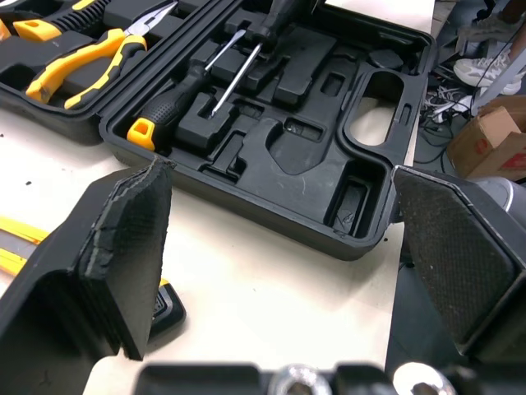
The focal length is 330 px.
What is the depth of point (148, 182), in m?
0.077
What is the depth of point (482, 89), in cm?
127.2
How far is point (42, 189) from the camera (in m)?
0.216
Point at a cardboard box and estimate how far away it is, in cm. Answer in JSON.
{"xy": [488, 147], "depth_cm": 101.1}
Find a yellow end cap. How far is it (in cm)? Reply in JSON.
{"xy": [141, 131], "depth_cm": 21.8}
